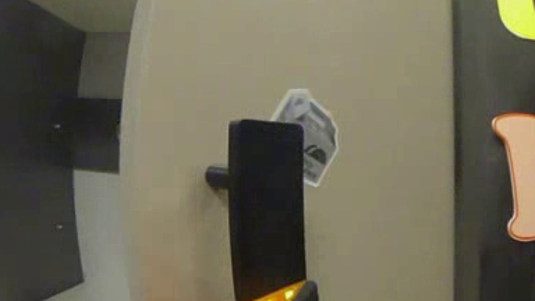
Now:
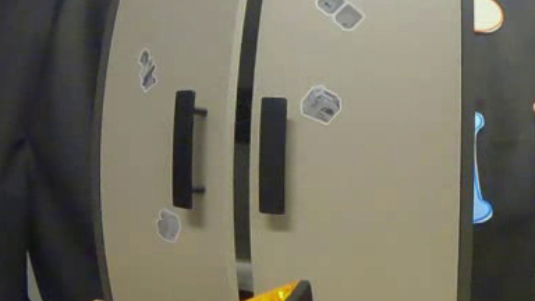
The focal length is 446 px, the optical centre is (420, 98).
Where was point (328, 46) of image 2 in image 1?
[261, 36]
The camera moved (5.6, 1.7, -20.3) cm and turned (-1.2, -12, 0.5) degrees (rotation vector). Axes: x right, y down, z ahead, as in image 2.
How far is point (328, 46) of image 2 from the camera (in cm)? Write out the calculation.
Match in image 1: (261, 36)
Lens distortion: too large to triangulate
Estimated depth ~ 44.2 cm
